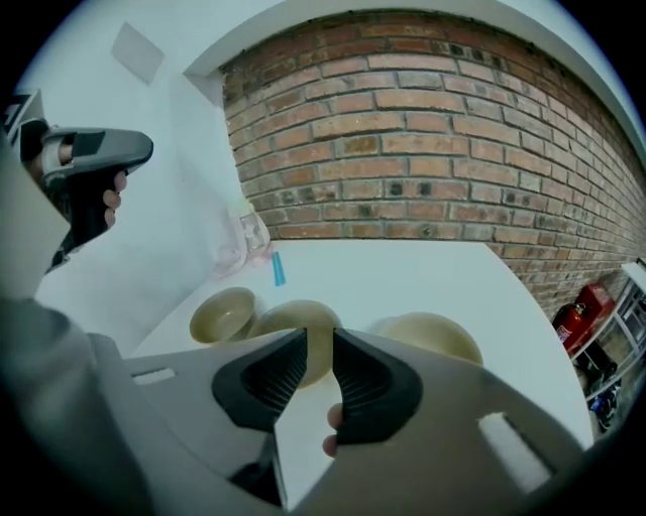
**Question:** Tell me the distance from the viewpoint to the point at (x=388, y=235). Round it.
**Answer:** 44 cm

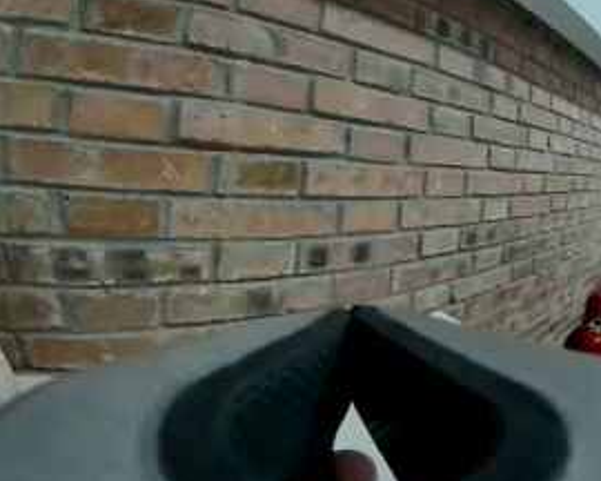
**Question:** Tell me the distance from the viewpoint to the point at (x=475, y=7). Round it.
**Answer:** 50 cm

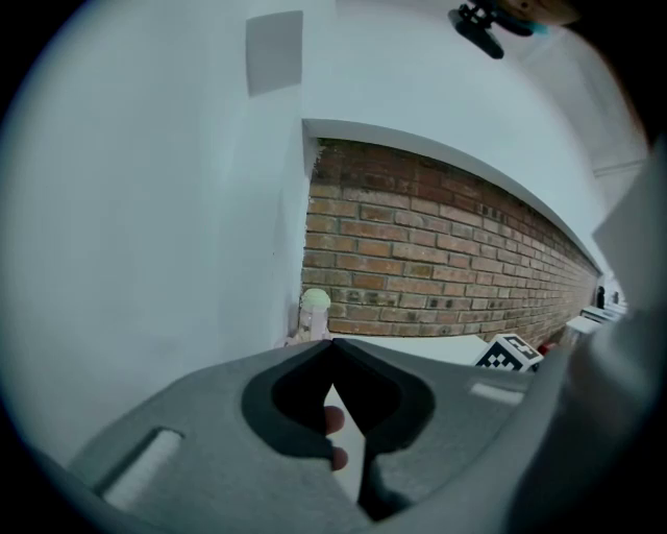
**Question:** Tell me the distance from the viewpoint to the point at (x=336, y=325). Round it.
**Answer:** 55 cm

